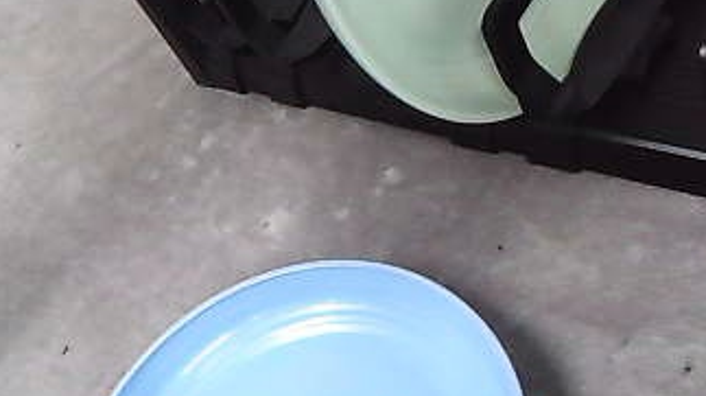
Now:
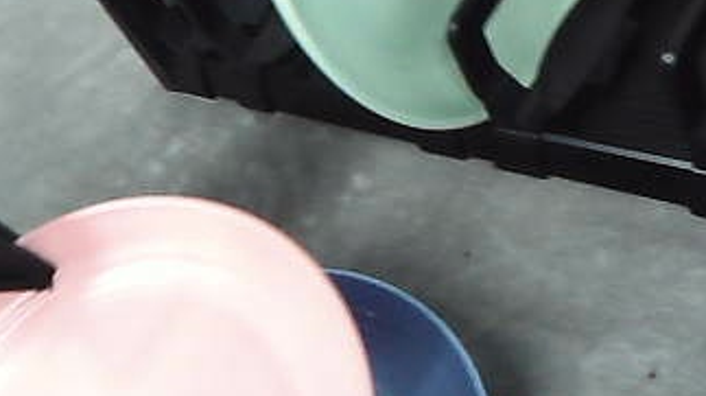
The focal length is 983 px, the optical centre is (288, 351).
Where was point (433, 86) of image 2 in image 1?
[467, 80]
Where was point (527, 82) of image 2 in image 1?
[561, 76]
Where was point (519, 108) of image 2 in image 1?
[552, 102]
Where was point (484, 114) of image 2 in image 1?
[517, 109]
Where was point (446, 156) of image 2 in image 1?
[479, 150]
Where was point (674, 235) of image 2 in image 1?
out of view
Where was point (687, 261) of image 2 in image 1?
out of view
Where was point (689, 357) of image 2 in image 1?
out of view
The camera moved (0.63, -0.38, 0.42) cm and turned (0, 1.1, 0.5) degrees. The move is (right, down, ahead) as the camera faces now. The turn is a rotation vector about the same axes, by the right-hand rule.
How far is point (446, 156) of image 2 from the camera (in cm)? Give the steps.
In image 1: (479, 150)
Lens distortion: small
Without the rotation = (479, 150) rotated by (0, -1.1, -0.5) degrees = (458, 149)
Disparity in x = 458 - 446 = 12 px
Pixels from centre = 458 - 288 = 170 px
Depth = (focal length × move right - pixels from centre × move ahead) / disparity = (983 × 0.63 - 170 × 0.42) / 12 = (619.29 - 71.4) / 12 = 547.89 / 12 = 45.7 cm
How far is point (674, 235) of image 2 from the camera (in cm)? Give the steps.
In image 1: out of view, so can't triangulate
Estimated depth ≈ 37.9 cm
